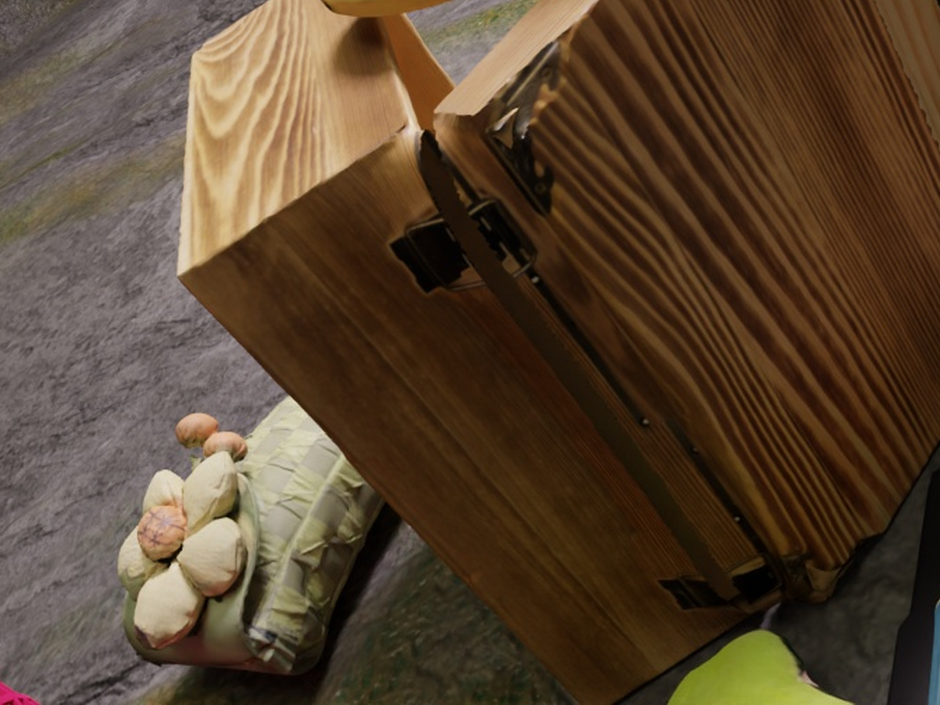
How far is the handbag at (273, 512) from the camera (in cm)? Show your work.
Edges: (285, 398), (285, 675)
True size ~ 14.9 cm
Size in pixels = 675 - 398 = 277 px
Focal length ~ 1290 px
Distance from the camera = focal length * true size / size in pixels = 1290 * 14.9 / 277 = 69.4 cm
